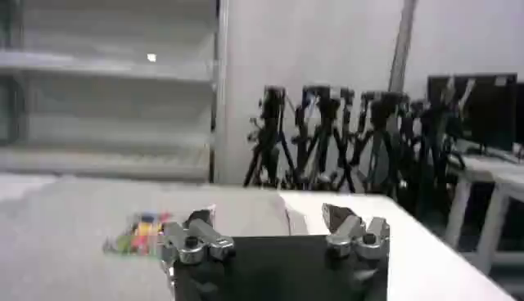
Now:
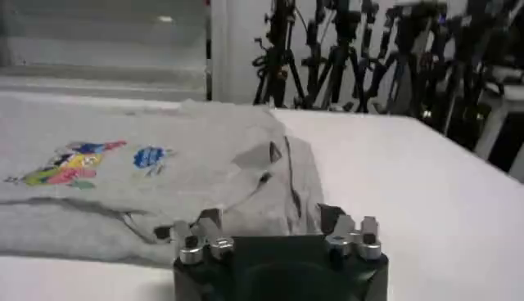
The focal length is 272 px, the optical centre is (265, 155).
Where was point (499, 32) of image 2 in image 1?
[453, 116]
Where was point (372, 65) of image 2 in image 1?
[353, 139]
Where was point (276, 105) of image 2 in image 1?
[270, 177]
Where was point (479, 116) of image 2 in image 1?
[448, 186]
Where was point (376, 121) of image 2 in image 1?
[357, 201]
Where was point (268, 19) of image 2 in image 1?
[262, 104]
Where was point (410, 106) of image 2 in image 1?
[388, 175]
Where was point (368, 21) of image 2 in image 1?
[347, 104]
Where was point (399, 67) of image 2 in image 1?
[375, 141]
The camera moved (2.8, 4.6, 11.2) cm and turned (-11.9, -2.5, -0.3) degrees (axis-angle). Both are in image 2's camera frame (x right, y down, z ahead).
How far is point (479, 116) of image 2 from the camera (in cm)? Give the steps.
Same point in image 1: (448, 186)
Lens distortion: small
Corrected for the turn = (448, 186) rotated by (11.9, 2.5, 0.3) degrees = (465, 130)
Disparity in x = 465 - 479 = -14 px
Pixels from centre = 465 - 265 = 200 px
Depth = (focal length × move right - pixels from centre × move ahead) / disparity = (272 × 2.8 - 200 × 11.2) / (-14) = (761.6 - 2240) / (-14) = -1478.4 / (-14) = 105.6 cm
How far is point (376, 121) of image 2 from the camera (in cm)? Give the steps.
Same point in image 1: (357, 201)
Lens distortion: small
Corrected for the turn = (357, 201) rotated by (11.9, 2.5, 0.3) degrees = (369, 145)
Disparity in y = 145 - 121 = 24 px
Pixels from centre = 145 - 155 = -10 px
Depth = (focal length × move down - pixels from centre × move ahead) / disparity = (272 × 4.6 - (-10) × 11.2) / 24 = (1251.2 - (-112)) / 24 = 1363.2 / 24 = 56.8 cm
